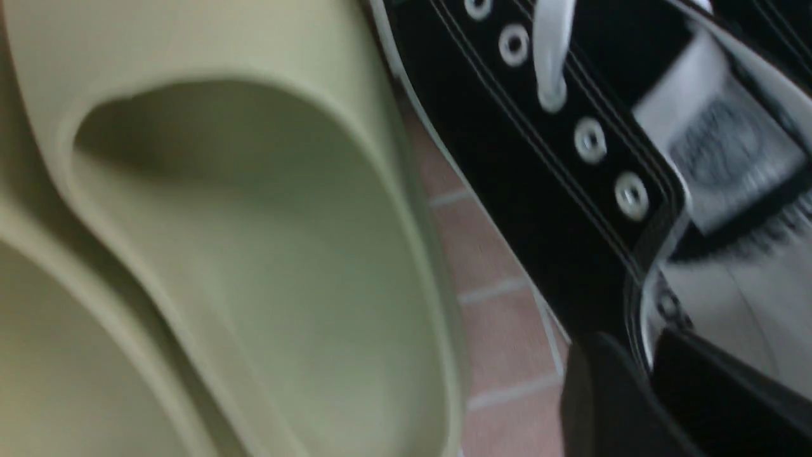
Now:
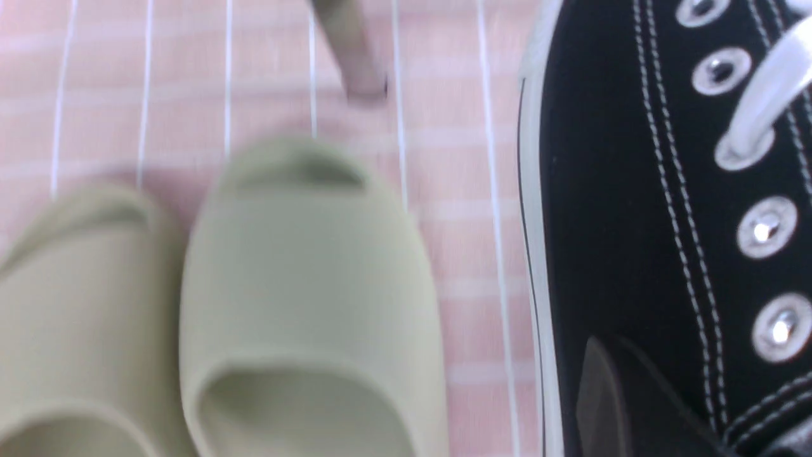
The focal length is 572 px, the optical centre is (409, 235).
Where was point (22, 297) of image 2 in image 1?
out of view
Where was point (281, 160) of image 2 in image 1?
out of view
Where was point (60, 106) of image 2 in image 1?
out of view
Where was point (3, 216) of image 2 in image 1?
out of view
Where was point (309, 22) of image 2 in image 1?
out of view
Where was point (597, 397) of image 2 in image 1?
on the gripper
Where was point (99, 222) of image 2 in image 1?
out of view
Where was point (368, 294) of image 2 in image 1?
[279, 20]
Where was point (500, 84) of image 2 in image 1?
out of view
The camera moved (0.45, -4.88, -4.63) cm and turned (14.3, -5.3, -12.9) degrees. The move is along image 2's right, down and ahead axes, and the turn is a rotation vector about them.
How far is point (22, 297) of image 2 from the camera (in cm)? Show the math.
Match in image 1: out of view, so can't triangulate
Depth by eye ≈ 25.2 cm
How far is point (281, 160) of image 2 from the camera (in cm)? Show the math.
Match in image 1: out of view, so can't triangulate
Depth by eye ≈ 28.4 cm
